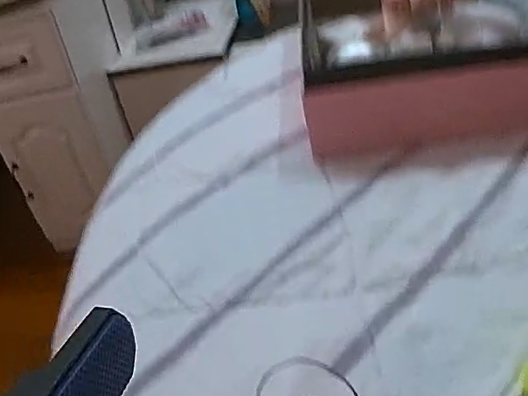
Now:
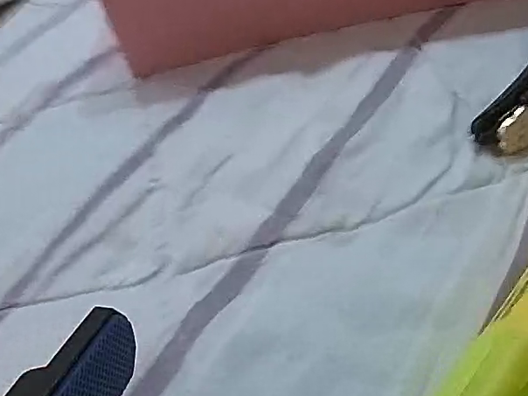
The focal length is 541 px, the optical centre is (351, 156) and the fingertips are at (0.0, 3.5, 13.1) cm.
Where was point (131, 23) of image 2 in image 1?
[320, 123]
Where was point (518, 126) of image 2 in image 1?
out of view
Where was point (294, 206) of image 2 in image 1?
[444, 255]
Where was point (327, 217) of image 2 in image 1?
[465, 262]
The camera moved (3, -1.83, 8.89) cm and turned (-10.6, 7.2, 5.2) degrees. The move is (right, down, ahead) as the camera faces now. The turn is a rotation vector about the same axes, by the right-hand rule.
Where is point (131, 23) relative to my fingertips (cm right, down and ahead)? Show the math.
Same point in image 1: (320, 123)
Lens distortion: too large to triangulate
Estimated depth ~ 19.9 cm
Right of the camera ~ -8.8 cm
Down from the camera ~ -5.3 cm
Offset = (right, down, depth) - fingertips = (-8.8, -5.3, 19.9) - (0.0, 3.5, 13.1) = (-8.8, -8.8, 6.8) cm
Is that point where the fingertips would close? no
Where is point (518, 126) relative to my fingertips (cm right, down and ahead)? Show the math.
Same point in image 1: out of view, so can't triangulate
Estimated depth ~ 16.4 cm
Right of the camera ~ 5.3 cm
Down from the camera ~ -0.9 cm
Offset = (right, down, depth) - fingertips = (5.3, -0.9, 16.4) - (0.0, 3.5, 13.1) = (5.3, -4.4, 3.3) cm
Is that point where the fingertips would close? no
